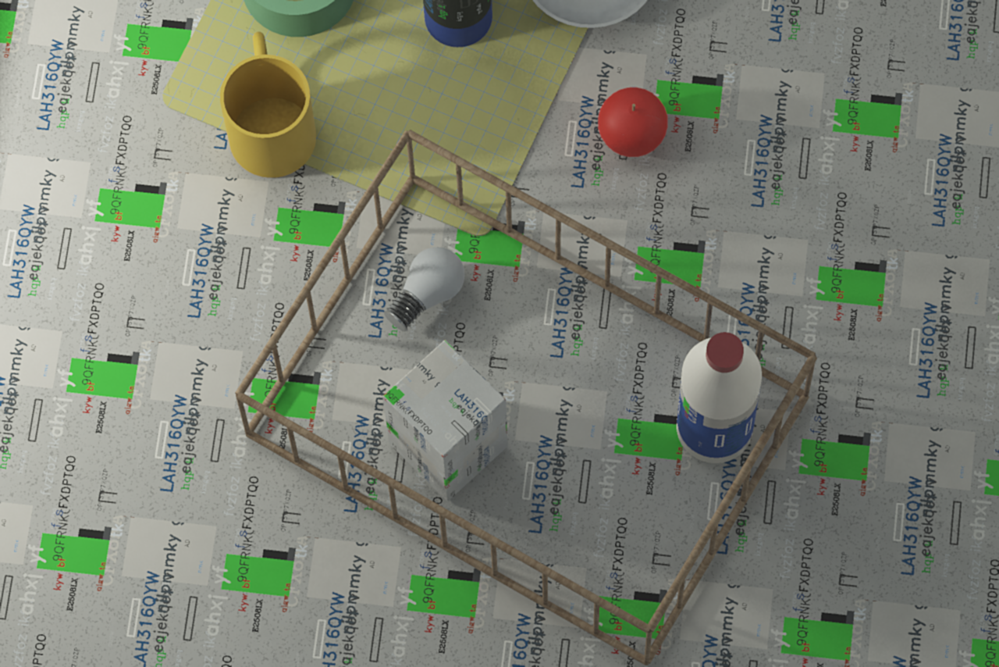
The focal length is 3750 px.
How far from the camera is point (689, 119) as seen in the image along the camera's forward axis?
3.265 meters

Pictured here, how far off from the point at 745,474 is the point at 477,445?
224 millimetres

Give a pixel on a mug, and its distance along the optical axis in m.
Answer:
[268, 113], 3.265 m

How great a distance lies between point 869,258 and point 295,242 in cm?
49.4

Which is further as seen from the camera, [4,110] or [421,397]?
[4,110]

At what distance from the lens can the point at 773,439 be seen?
3.168 m

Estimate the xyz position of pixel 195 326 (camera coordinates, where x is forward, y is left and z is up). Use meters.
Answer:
(3.208, 0.260, 0.006)

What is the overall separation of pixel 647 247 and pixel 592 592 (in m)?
0.310

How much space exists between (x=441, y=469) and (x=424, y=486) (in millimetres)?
90

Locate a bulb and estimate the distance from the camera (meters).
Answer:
(427,285), 3.172 meters

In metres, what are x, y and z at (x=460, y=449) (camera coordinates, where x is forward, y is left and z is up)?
(3.055, 0.031, -0.094)

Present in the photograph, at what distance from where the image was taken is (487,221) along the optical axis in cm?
322.6

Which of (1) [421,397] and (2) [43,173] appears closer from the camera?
(1) [421,397]

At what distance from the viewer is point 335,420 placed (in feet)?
10.428

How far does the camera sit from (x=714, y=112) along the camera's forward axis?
3.266 m

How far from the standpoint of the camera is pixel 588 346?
319.7 cm

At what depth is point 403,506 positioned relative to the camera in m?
3.153

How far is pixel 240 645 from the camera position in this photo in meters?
3.115
